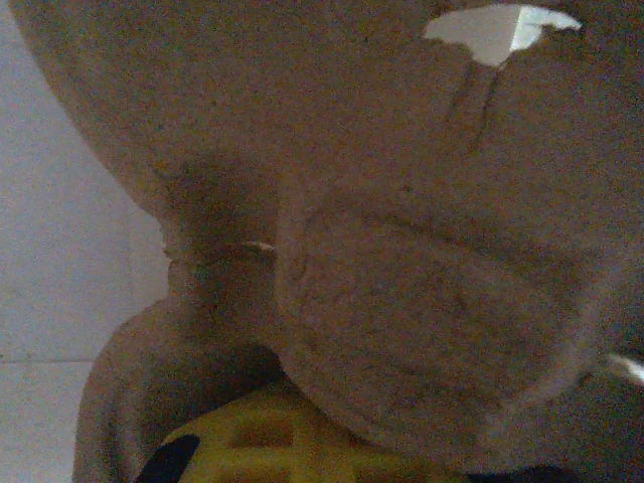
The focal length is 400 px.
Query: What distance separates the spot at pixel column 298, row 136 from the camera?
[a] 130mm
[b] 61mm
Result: [b]
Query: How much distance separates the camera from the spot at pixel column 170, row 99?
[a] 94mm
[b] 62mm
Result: [b]
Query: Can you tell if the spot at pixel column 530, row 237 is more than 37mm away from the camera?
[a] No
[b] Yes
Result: [b]
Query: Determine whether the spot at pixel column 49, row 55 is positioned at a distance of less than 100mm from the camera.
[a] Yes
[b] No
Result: [a]
